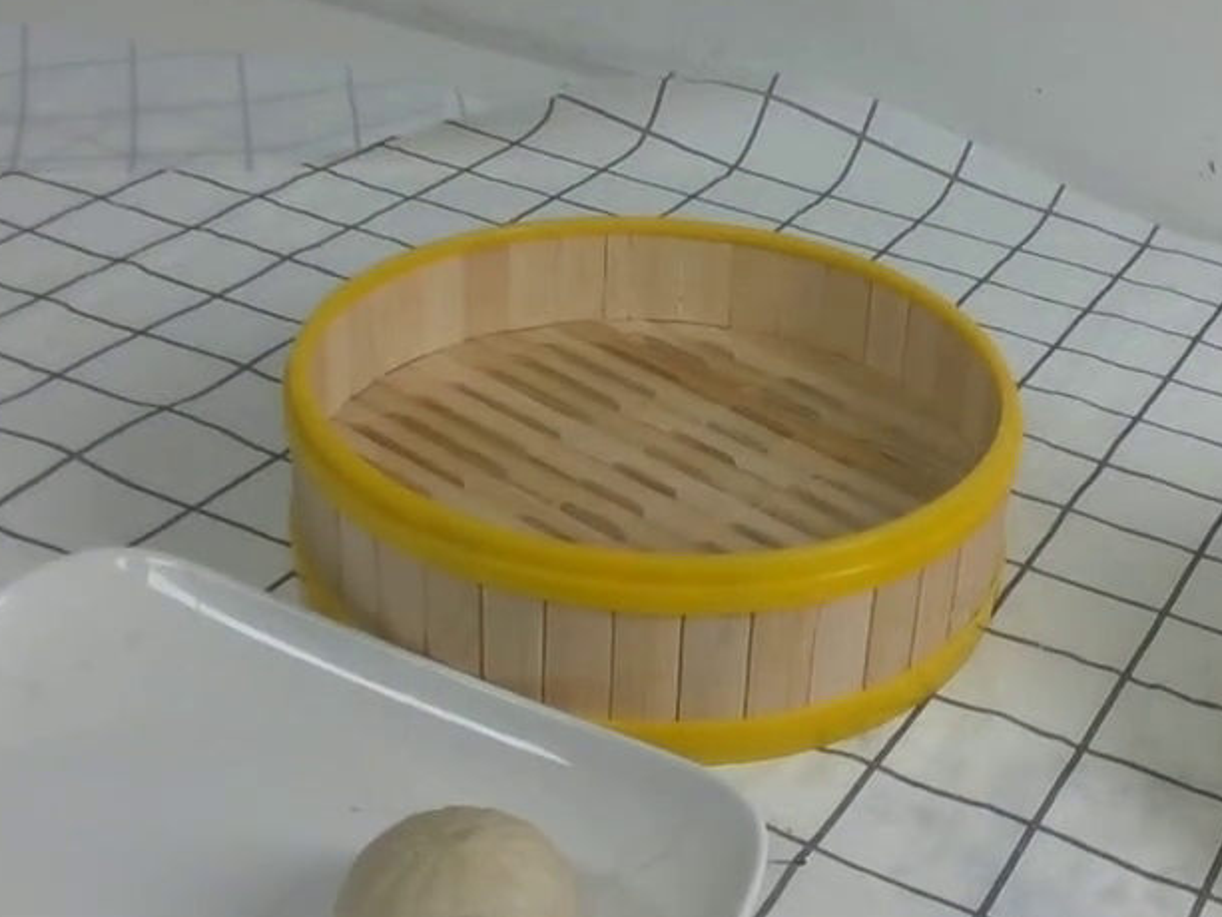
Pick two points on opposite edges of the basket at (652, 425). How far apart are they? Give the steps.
Real size ≈ 20.8 cm
Opposite edges: (288, 407), (1004, 550)
Size in the image = √((1004 - 288)² + (550 - 407)²) = 730 px
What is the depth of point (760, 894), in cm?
45.7
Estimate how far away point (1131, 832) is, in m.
0.490
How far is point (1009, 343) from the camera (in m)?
0.724
